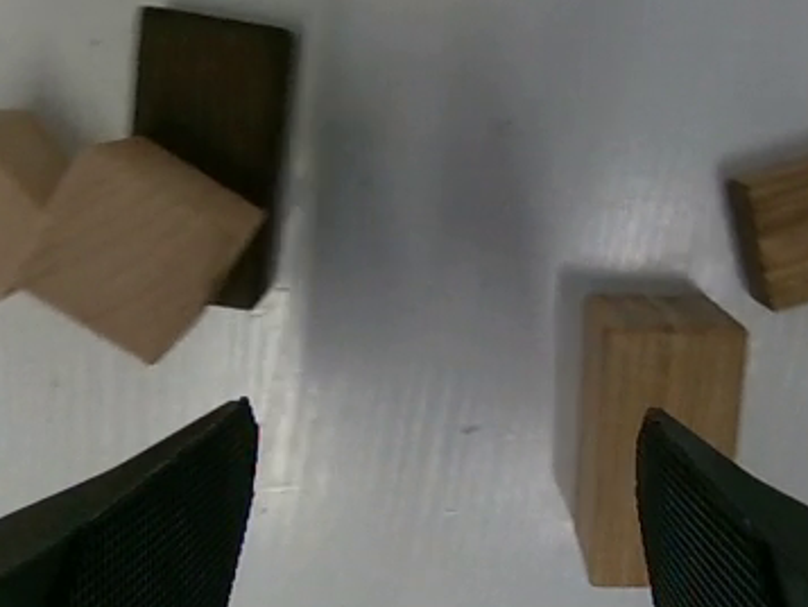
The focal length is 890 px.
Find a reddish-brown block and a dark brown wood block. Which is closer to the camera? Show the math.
Reddish-brown block: pixel (145, 236), depth: about 15.5 cm
Dark brown wood block: pixel (216, 78), depth: about 17.7 cm
Depths: 15.5 < 17.7
Closer to the camera: reddish-brown block
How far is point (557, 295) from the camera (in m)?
0.21
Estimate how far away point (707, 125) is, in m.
0.20
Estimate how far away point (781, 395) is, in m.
0.21
